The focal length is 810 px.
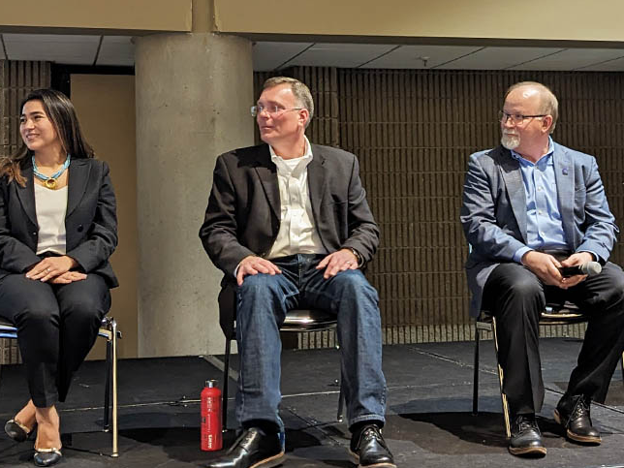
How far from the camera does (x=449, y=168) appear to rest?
22.5 ft

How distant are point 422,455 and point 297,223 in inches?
34.0

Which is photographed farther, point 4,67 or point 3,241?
point 4,67

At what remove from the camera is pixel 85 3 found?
4760mm

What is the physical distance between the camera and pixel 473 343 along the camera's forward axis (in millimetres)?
5634

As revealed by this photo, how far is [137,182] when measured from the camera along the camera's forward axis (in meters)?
5.43

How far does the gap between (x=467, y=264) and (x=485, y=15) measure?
2.84 metres

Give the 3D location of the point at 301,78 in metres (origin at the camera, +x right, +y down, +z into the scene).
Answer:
(-0.08, -1.21, 6.38)

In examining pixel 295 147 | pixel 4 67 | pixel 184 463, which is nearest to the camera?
pixel 184 463

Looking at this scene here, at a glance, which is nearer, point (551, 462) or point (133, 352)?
point (551, 462)

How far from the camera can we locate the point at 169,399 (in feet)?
11.4

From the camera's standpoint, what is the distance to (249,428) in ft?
7.81

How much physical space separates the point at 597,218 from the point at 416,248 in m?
3.75

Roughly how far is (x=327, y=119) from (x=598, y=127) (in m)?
2.38

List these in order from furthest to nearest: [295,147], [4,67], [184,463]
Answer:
[4,67], [295,147], [184,463]

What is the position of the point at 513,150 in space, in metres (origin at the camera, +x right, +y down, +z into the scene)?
(0.73, -0.31, 3.05)

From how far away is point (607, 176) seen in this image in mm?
7137

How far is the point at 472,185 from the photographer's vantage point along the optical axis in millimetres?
3035

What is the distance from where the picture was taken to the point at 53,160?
2807 millimetres

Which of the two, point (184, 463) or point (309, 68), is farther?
point (309, 68)

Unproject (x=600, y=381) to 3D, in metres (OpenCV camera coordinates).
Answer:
(0.96, 0.49, 2.82)

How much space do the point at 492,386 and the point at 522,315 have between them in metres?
1.16

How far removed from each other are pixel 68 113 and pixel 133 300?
11.7ft
